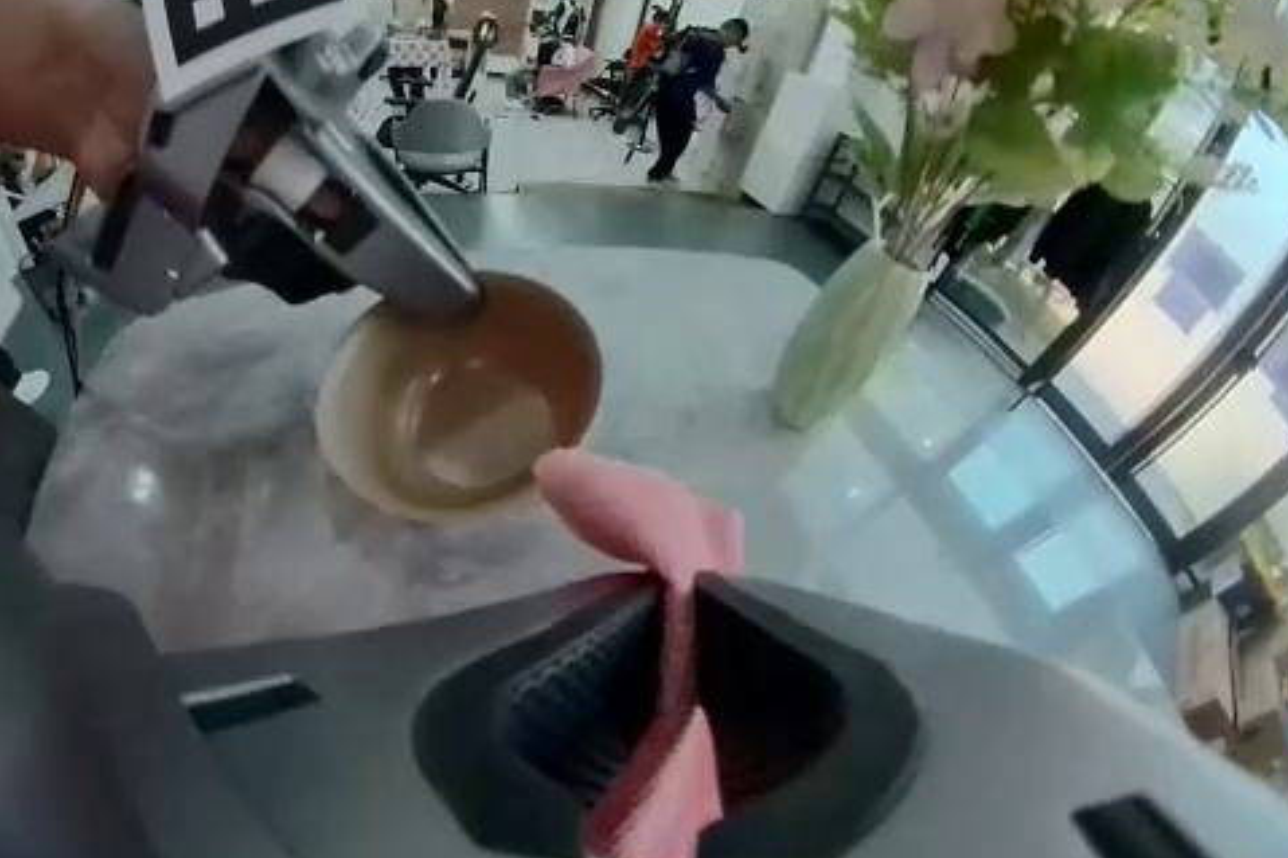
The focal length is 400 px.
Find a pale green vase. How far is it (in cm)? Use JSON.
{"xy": [861, 313], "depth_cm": 18.9}
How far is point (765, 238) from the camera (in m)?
2.65
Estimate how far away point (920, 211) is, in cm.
16.1
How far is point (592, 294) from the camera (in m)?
0.30
